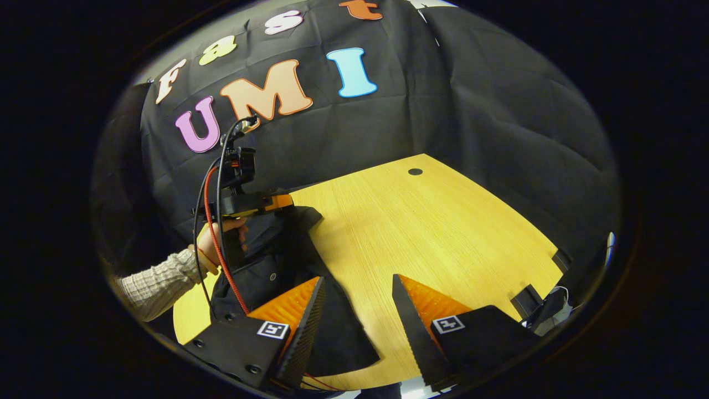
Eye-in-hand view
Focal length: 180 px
Order pixel 376,223 and pixel 371,257 by distance to the camera: which is closest? Pixel 371,257.
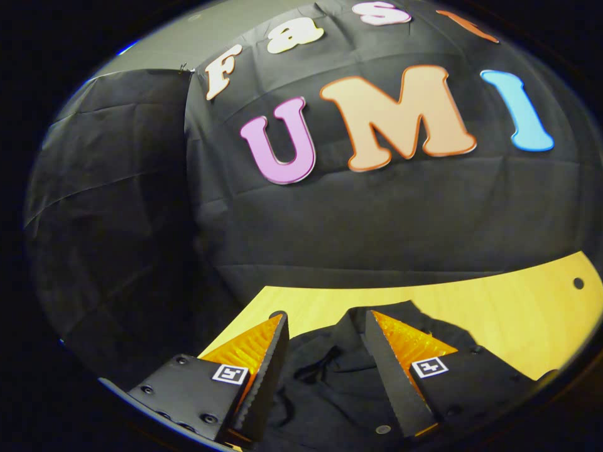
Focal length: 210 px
Order pixel 338,257 and pixel 210,271 by distance to the camera: which is closest? Pixel 338,257.
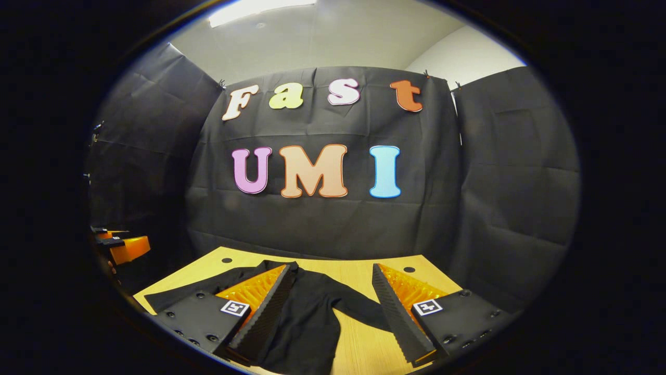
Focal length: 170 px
Order pixel 445,102 and pixel 197,285 by distance to the camera: which is closest? Pixel 197,285.
